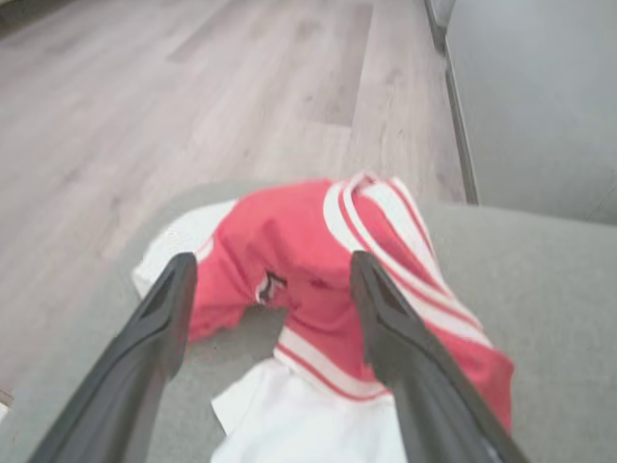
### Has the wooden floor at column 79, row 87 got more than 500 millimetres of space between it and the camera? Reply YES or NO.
YES

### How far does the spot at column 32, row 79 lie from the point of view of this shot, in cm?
129.6 centimetres

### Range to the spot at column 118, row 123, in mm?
1113 millimetres

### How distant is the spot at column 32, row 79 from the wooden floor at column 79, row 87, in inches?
8.5 inches

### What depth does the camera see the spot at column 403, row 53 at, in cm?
154.8 centimetres

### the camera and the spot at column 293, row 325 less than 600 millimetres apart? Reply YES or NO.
YES

